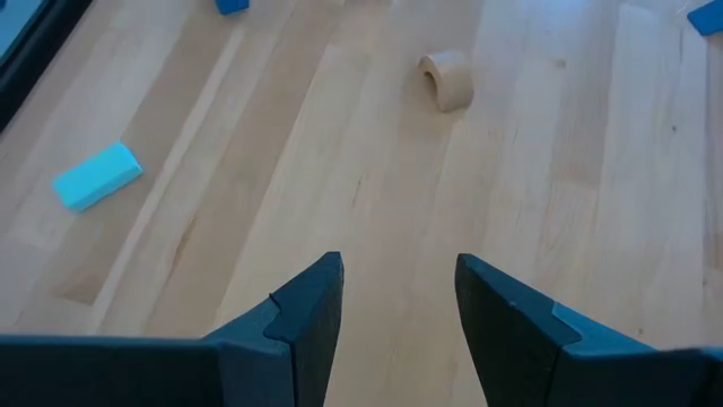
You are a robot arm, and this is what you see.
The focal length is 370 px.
### What's the grasp width for the mint-teal block at <106, 171> (mm)?
33 millimetres

